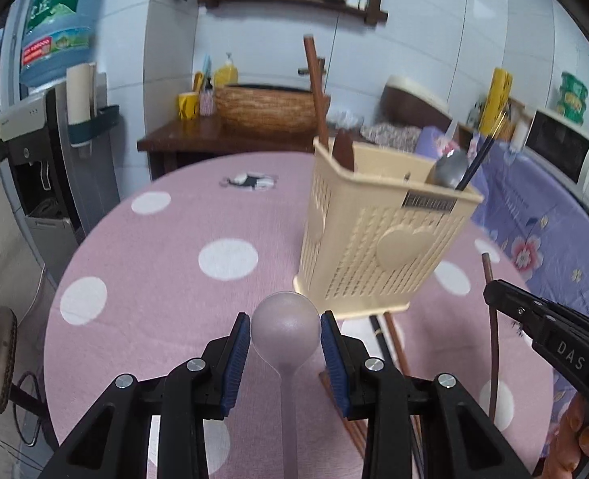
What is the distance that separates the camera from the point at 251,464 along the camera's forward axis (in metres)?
0.12

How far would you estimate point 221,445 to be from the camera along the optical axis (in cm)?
12.9

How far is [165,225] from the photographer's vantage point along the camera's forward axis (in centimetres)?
31.5

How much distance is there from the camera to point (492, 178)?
0.74 m

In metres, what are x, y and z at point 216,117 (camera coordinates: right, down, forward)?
(-0.301, -0.483, 0.856)

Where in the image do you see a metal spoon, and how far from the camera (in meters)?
[452,170], 0.193 meters

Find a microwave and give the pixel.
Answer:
[567, 153]

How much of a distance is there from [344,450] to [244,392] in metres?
0.09

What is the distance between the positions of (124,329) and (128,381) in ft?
0.58

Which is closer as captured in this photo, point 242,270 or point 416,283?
point 416,283

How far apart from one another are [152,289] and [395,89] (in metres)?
0.97

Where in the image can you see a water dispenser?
(43, 153)

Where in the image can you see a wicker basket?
(268, 105)

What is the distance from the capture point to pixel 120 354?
0.545 feet

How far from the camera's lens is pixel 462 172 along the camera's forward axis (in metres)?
0.18

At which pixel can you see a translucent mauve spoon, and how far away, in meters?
[285,319], 0.112 meters

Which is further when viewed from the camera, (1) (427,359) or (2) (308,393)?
(1) (427,359)

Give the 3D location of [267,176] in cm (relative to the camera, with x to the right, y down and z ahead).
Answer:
(-5.1, -12.3, 47.0)

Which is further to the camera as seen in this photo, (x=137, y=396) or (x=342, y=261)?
(x=342, y=261)

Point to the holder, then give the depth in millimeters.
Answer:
(385, 243), 175 millimeters

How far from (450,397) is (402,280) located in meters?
0.18

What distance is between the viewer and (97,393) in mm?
129

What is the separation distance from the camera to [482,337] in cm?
23.3
